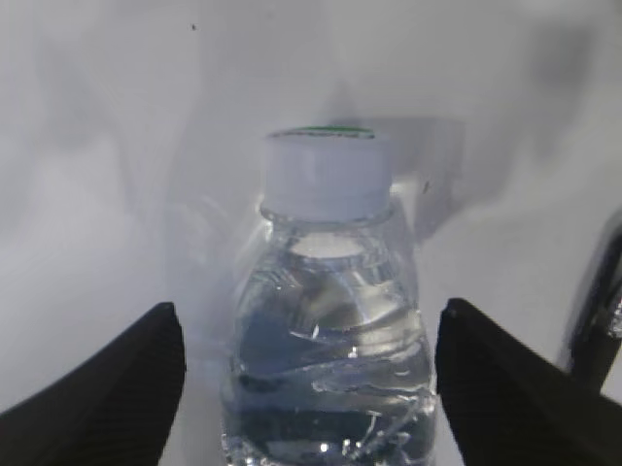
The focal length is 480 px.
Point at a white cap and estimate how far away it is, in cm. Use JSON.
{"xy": [327, 172], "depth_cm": 14.6}
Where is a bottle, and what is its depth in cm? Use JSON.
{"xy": [328, 381], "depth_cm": 15.6}
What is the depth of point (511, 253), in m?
0.159
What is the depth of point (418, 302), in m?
0.162
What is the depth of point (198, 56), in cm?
13.4
